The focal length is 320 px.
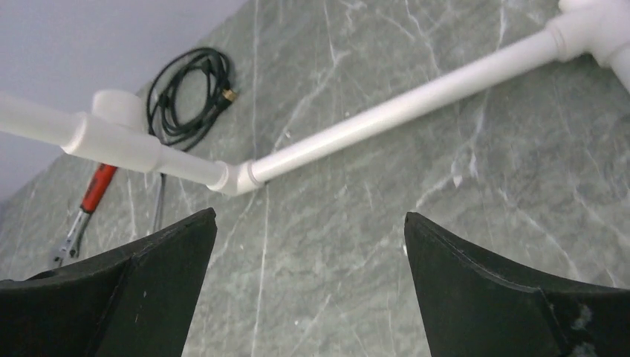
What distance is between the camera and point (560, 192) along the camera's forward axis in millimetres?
238

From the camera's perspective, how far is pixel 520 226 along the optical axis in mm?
245

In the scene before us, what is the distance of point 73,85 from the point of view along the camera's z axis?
1.768 ft

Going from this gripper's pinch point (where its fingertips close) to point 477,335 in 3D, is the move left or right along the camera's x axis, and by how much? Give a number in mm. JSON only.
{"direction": "right", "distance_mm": 44}

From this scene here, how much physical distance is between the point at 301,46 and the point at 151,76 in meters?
0.315

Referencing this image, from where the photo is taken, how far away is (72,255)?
536mm

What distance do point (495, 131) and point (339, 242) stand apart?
17.0cm

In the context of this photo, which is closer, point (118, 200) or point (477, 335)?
point (477, 335)

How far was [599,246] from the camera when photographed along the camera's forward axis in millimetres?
220

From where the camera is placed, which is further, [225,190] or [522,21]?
[225,190]

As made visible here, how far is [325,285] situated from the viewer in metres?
0.309

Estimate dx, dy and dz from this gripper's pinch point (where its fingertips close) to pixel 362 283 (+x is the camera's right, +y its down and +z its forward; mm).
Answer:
(44, 78, 143)

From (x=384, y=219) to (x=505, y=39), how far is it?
0.194 m

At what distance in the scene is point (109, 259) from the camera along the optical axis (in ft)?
0.285

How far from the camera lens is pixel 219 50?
0.492 meters

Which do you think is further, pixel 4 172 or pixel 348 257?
pixel 4 172

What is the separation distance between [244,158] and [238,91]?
0.343 feet

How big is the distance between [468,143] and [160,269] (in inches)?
10.22

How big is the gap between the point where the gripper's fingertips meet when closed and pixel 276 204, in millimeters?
218

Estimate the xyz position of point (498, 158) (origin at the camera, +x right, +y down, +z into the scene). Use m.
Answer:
(0.147, -0.016, 0.265)

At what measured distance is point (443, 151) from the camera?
0.946ft

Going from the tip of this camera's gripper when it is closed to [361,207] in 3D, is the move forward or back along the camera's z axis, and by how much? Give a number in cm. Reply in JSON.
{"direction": "forward", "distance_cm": 16.3}

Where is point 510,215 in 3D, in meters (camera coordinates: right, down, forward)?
(0.148, 0.030, 0.250)

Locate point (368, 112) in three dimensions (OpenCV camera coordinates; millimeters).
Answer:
(46, -62, 311)

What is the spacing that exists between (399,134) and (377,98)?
0.163 feet

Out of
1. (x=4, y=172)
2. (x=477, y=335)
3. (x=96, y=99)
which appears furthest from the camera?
(x=4, y=172)

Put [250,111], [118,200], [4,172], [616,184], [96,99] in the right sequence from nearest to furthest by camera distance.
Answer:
[616,184] → [96,99] → [250,111] → [118,200] → [4,172]
